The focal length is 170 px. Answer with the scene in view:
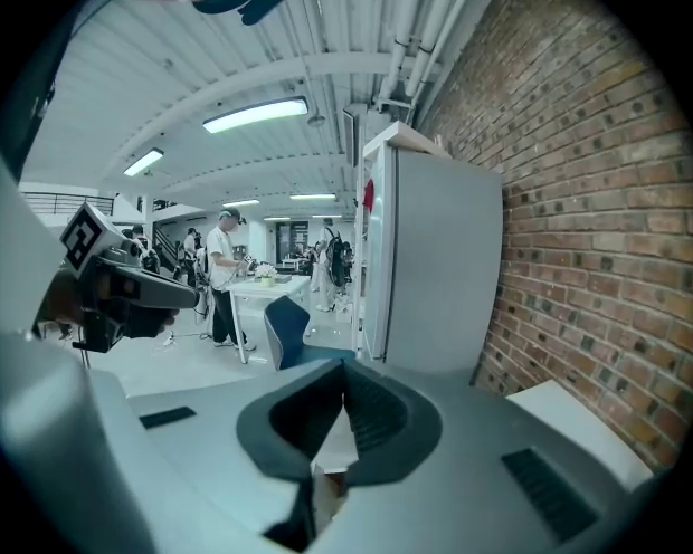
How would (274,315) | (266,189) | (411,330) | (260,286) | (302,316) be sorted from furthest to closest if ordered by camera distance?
(266,189), (260,286), (302,316), (274,315), (411,330)

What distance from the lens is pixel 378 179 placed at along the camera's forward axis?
603mm

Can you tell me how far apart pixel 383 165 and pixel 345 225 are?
3637 millimetres

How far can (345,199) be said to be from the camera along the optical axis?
3899mm

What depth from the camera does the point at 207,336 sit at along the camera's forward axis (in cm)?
175.5

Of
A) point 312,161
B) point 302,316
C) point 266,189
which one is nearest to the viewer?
point 302,316

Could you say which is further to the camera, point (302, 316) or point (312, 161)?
point (312, 161)

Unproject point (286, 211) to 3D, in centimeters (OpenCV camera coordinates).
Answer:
(-148.2, -162.7, 391.4)

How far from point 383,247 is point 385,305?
0.21 meters

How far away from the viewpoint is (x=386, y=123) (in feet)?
4.70

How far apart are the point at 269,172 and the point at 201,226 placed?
3.04 m

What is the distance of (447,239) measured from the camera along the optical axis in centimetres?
56.4

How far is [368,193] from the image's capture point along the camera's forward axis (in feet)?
2.42

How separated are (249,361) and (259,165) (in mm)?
3252

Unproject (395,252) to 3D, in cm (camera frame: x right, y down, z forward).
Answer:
(17.1, -8.5, 57.8)

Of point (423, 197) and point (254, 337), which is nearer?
point (423, 197)

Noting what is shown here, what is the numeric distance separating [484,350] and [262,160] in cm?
389.5

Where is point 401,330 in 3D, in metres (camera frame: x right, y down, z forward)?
(0.214, 0.205, 0.620)

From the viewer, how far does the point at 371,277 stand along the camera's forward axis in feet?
2.51

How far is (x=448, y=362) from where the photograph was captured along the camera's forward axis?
643 mm

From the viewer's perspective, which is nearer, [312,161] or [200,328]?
[200,328]

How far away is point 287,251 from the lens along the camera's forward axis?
13.146 ft

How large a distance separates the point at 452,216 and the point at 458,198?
8.0cm
